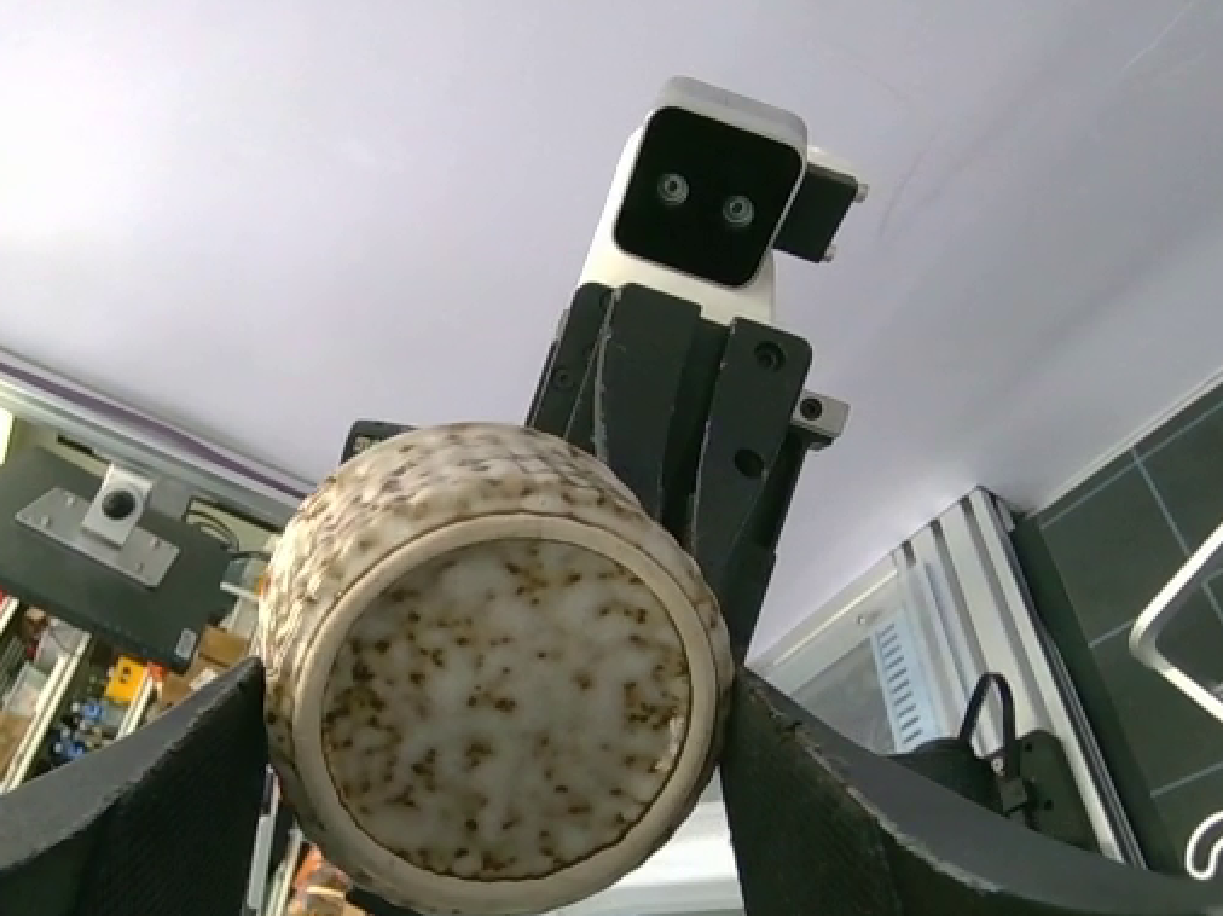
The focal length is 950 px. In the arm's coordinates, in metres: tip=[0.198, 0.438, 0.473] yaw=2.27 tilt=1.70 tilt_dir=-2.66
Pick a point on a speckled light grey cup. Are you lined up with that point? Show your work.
Speckled light grey cup: pixel (491, 648)
Spot straight below the gripper: (495, 683)
Gap right in the picture ≈ 0.018 m
Gap up in the picture ≈ -0.015 m, ignoring height (the point only appears above the landing spot because of the viewpoint)
Picture right, in the arm's axes = (cos(yaw), sin(yaw)) = (cos(2.27), sin(2.27)) = (-0.644, 0.765)
Picture up, in the arm's axes = (-sin(yaw), cos(yaw)) = (-0.765, -0.644)
Move = gap right * picture right + gap up * picture up = 0.018 * (-0.644, 0.765) + (-0.015) * (-0.765, -0.644) = (0.000, 0.023) m
Target = tip + move = (0.198, 0.438) + (0.000, 0.023) = (0.198, 0.461) m
Length of the move = sqrt(0.000^2 + 0.023^2) = 0.023 m
Lined up (within 0.02 m)? 0.023 >= 0.02, so no
